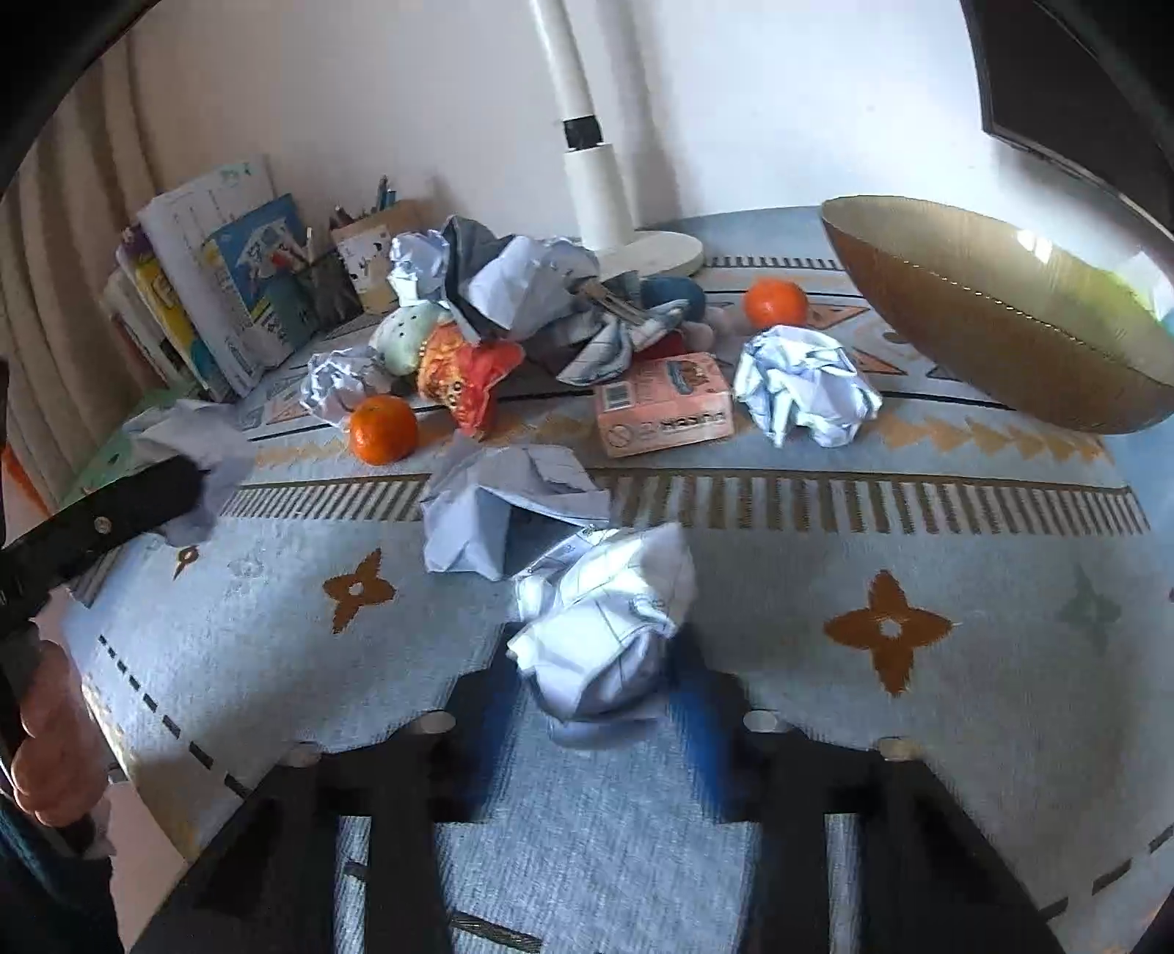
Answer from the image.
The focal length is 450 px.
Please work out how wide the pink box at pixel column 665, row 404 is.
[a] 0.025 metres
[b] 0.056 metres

[b] 0.056 metres

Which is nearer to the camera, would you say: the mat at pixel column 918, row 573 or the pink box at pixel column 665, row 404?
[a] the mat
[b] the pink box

[a] the mat

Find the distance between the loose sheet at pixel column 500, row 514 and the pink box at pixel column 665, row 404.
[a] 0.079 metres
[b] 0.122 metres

[a] 0.079 metres

